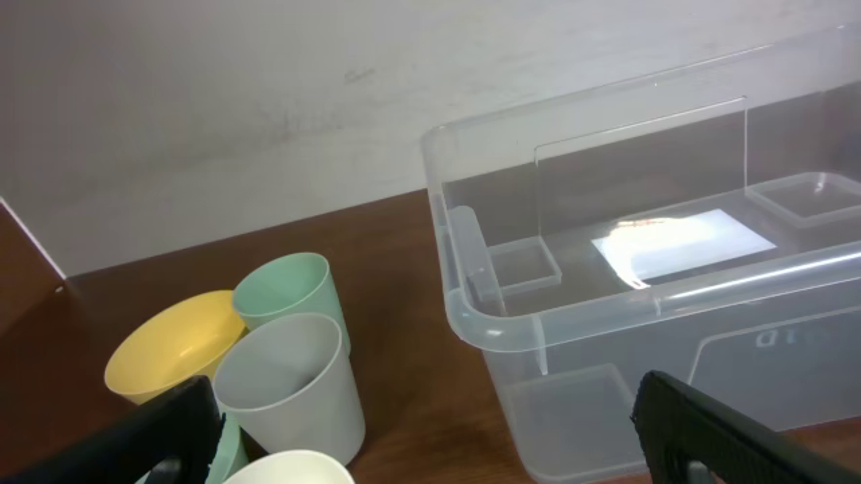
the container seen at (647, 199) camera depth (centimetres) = 42.3
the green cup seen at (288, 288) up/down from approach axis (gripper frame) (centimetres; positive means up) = -12.1
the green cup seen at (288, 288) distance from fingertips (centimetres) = 29.2
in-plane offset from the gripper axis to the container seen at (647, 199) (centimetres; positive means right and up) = (+21.0, -7.6)
